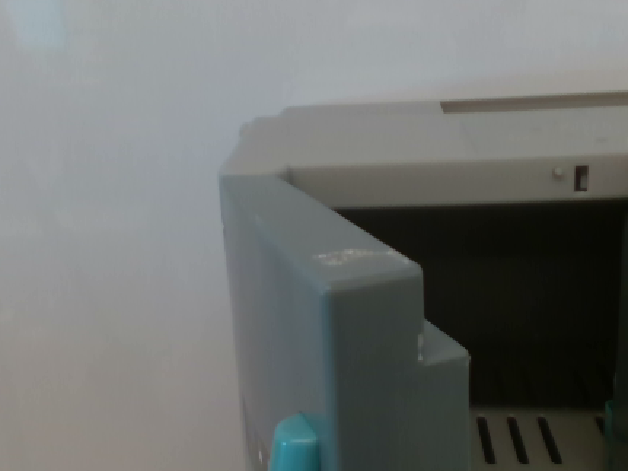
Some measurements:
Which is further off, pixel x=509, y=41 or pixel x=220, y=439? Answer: pixel x=220, y=439
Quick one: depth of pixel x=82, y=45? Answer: 48.5 cm
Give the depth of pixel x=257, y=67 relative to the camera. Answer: 47.8 cm
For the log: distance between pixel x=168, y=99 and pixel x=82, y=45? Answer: 5.3 cm
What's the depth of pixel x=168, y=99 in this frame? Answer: 49.0 cm
